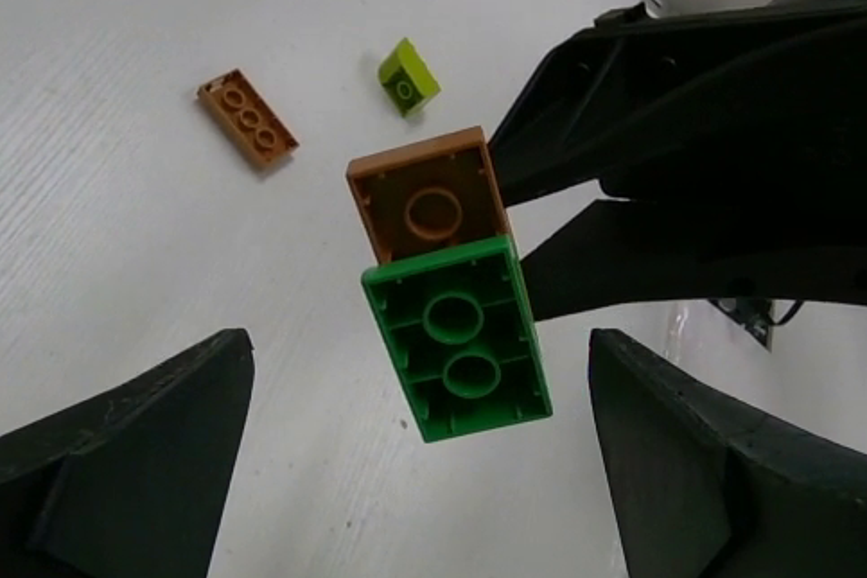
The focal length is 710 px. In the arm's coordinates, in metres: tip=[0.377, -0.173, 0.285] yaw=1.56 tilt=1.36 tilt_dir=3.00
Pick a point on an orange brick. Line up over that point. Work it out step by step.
Orange brick: at (428, 198)
Going straight down, the gripper lands at: (400, 352)
Offset right in the picture ~ 0.000 m
Offset up in the picture ~ 0.032 m
Picture right, in the arm's axes = (cos(yaw), sin(yaw)) = (cos(1.56), sin(1.56)) = (0.011, 1.000)
Picture up, in the arm's axes = (-sin(yaw), cos(yaw)) = (-1.000, 0.011)
Move = offset right * picture right + offset up * picture up = 0.000 * (0.011, 1.000) + 0.032 * (-1.000, 0.011) = (-0.032, 0.000) m
Goal = tip + move = (0.377, -0.173) + (-0.032, 0.000) = (0.345, -0.173) m
Distance to move = sqrt((-0.032)**2 + 0.000**2) = 0.032 m
Lined up before moving (within 0.02 m)? 0.032 >= 0.02, so no
